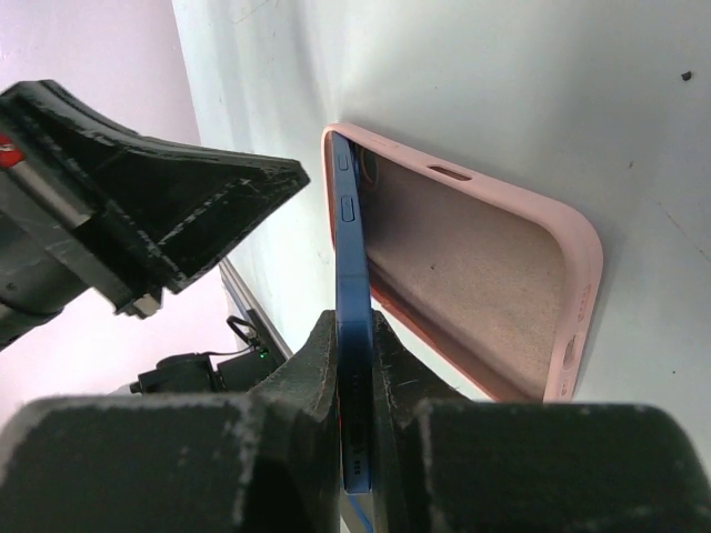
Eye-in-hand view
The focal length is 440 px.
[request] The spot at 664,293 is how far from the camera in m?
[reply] About 0.107 metres.
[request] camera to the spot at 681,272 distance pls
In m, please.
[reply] Depth: 0.102 metres.
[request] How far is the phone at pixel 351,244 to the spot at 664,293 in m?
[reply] 0.086 metres or so.
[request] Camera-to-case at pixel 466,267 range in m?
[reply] That's 0.169 metres.
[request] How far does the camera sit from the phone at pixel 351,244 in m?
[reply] About 0.140 metres.
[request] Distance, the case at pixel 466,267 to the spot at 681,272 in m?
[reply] Looks like 0.075 metres.
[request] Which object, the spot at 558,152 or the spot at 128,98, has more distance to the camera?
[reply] The spot at 128,98 sits farther back.
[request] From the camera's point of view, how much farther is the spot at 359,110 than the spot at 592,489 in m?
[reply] Around 0.187 metres deeper.
